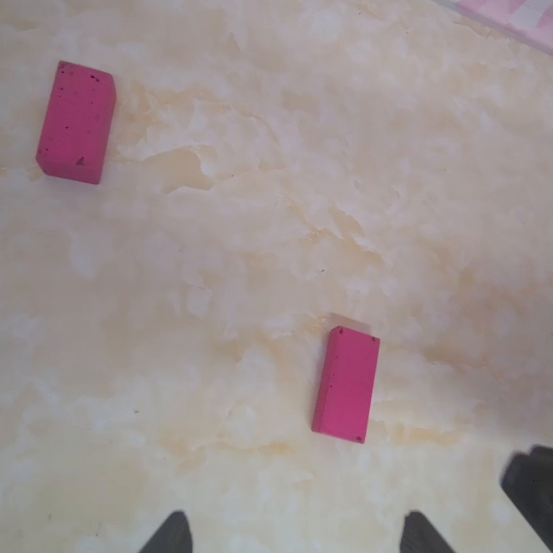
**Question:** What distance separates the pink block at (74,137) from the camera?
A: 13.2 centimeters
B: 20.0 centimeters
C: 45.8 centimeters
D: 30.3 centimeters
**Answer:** B

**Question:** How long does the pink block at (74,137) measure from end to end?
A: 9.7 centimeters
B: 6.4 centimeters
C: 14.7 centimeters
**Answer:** B

